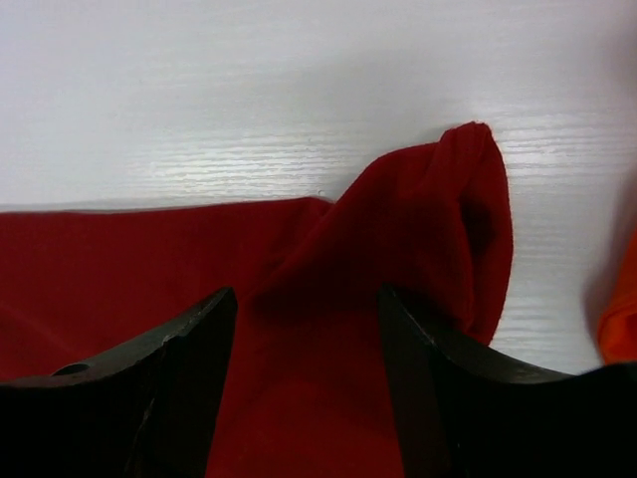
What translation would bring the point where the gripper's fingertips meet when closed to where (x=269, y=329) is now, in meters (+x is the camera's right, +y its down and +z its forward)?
(-0.016, 0.018, 0.017)

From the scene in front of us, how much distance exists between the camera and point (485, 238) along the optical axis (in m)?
0.137

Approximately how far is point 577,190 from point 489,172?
34mm

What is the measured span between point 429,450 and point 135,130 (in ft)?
0.548

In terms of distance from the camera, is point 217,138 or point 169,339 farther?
point 217,138

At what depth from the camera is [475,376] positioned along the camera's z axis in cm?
6.2

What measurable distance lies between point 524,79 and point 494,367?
0.107 metres

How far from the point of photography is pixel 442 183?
129 mm

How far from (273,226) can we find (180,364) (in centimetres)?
8.1

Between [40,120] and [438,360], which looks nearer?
[438,360]

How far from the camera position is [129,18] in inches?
6.35

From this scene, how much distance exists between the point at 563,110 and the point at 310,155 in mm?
91

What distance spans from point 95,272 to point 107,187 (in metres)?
0.040

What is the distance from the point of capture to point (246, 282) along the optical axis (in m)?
0.166

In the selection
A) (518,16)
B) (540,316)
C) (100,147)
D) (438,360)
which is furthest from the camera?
(100,147)

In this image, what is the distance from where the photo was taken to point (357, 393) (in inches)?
6.35

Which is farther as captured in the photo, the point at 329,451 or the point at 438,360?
the point at 329,451

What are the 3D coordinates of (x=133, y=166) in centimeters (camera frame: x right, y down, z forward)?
(-8.5, -3.4, 17.7)

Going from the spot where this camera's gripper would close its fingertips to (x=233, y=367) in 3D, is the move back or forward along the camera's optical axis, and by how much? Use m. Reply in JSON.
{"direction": "forward", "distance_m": 0.026}

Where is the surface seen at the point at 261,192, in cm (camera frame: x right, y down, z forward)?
(-2.5, -2.1, 16.6)

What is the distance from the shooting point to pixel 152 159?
0.571 feet

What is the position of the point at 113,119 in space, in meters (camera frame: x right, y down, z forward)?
(-0.092, -0.055, 0.174)

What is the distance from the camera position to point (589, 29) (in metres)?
0.126

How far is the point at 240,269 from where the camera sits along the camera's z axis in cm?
16.7

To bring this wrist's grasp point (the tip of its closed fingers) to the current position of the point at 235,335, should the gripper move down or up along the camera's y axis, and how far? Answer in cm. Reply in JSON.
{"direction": "down", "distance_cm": 2.1}

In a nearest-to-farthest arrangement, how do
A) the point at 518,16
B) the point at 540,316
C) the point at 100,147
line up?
the point at 518,16 → the point at 540,316 → the point at 100,147

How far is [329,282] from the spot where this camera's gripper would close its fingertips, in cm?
1.0
